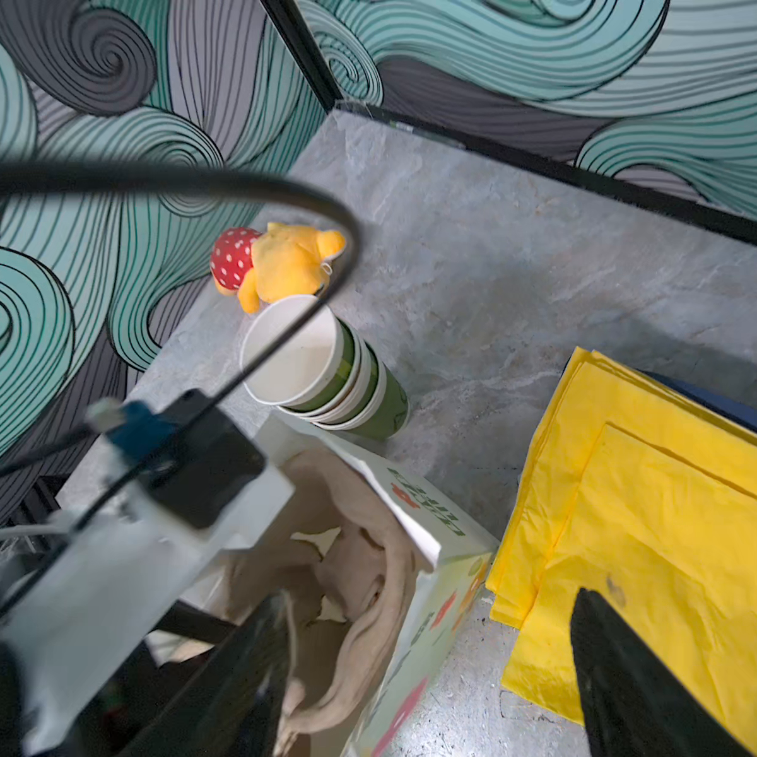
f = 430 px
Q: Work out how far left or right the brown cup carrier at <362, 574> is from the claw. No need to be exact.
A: 3 cm left
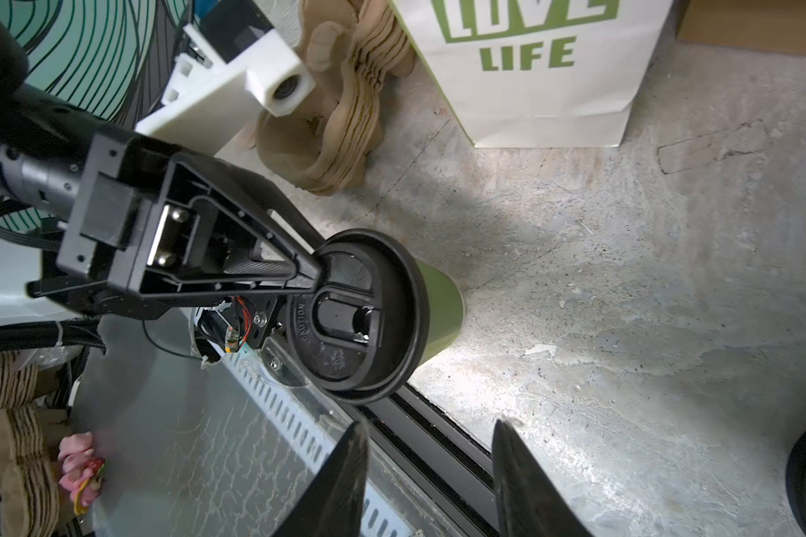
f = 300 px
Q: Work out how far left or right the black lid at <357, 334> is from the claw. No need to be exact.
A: 3 cm left
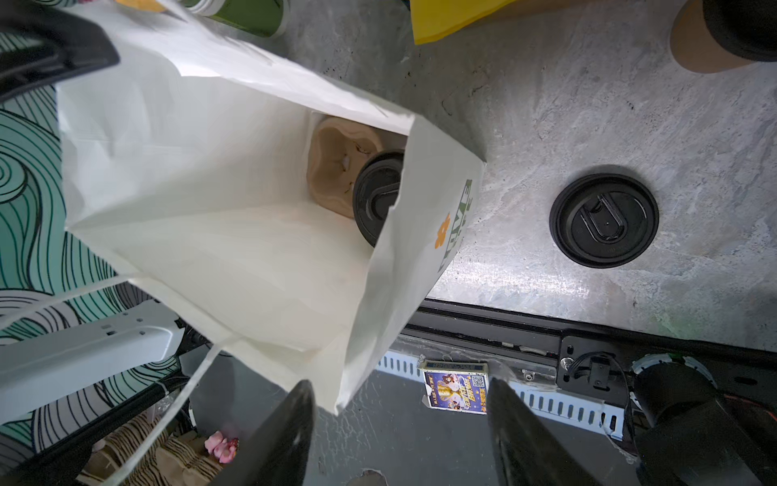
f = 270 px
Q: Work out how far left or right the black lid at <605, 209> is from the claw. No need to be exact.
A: 20 cm right
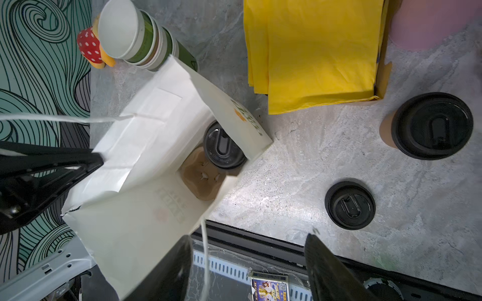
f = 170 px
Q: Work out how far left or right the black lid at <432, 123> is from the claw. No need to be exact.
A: 25 cm right
